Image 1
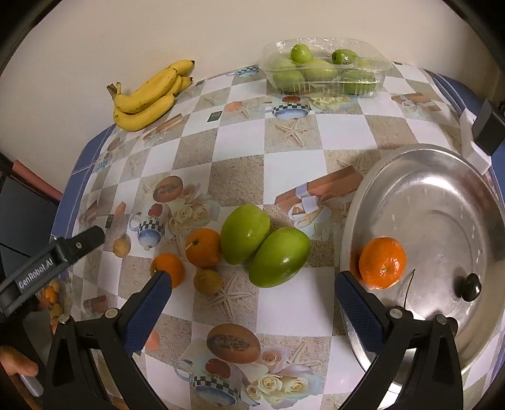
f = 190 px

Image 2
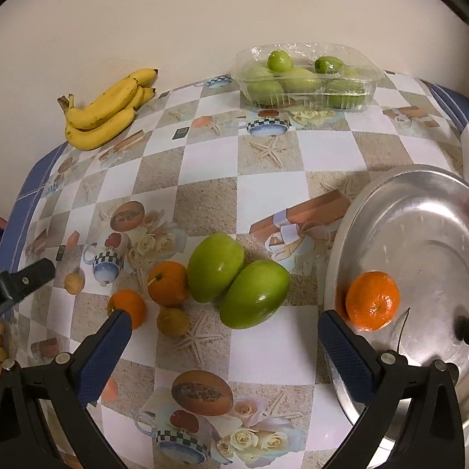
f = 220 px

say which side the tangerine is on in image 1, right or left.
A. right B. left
A. right

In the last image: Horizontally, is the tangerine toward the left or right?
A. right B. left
A. right

